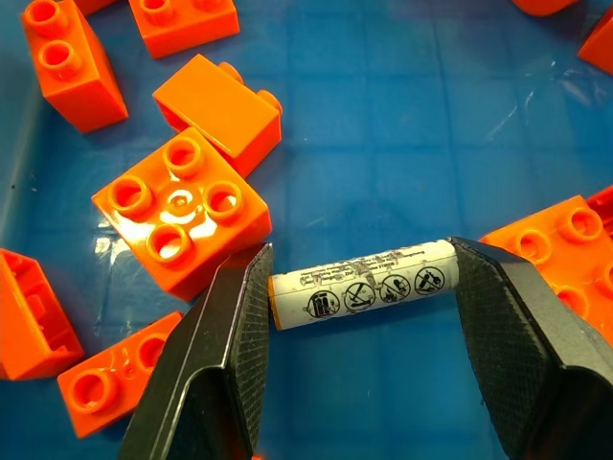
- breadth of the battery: 1.3 centimetres.
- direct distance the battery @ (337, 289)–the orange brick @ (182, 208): 4.4 centimetres.
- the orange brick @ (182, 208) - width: 3.1 centimetres.
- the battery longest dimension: 5.0 centimetres.
